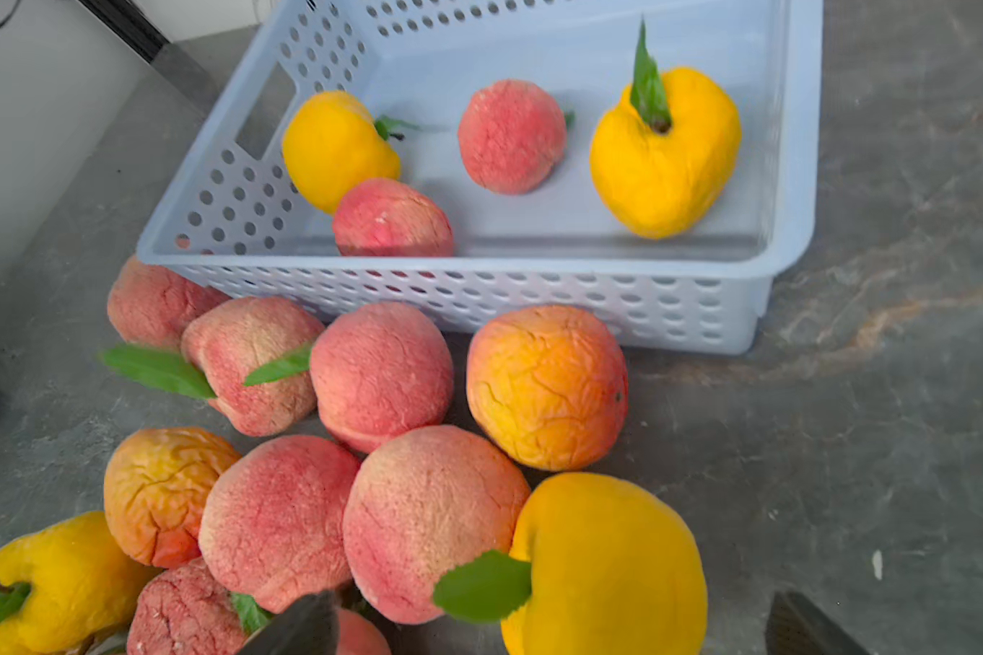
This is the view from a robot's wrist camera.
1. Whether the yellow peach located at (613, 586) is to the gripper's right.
Yep
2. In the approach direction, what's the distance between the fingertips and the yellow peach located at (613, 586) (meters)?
Around 0.035 m
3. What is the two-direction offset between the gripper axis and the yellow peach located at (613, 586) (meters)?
0.017 m to the right, 0.037 m down
